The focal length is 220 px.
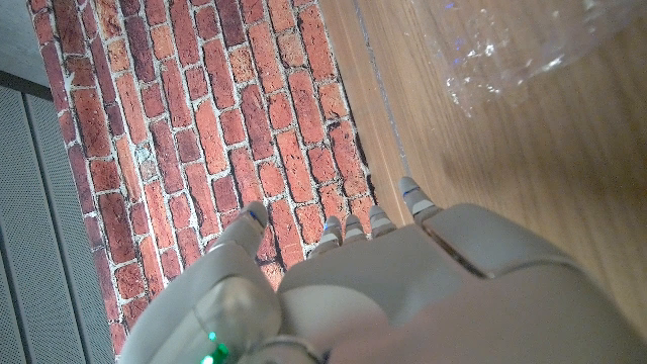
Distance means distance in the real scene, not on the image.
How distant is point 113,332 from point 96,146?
1.591ft

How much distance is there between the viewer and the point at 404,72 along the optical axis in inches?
9.13

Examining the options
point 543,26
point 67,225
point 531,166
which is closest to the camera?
point 543,26

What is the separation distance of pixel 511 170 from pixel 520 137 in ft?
0.070

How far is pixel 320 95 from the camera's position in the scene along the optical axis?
0.590 metres

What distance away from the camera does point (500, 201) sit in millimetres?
151

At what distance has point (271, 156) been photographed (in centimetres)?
59.9

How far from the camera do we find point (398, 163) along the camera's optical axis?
336 mm

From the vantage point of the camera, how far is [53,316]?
100.3cm

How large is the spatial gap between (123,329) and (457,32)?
35.70 inches

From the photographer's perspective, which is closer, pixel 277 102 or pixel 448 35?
pixel 448 35

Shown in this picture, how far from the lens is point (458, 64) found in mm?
152

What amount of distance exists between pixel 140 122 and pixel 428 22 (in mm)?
757

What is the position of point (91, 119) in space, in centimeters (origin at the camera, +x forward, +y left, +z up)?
(65.7, 66.3, 18.3)

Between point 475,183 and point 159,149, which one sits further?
point 159,149

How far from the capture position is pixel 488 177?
0.511ft

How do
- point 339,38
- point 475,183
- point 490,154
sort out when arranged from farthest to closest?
point 339,38, point 475,183, point 490,154

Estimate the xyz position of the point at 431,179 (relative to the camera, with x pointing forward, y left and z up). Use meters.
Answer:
(0.245, -0.122, 0.009)

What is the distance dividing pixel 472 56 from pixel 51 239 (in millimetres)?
1634

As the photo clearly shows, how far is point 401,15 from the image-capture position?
207 millimetres

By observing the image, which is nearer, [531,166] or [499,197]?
[531,166]

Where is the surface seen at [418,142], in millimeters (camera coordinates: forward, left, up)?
(250, -111, 47)

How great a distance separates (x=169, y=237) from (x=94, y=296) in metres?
0.842
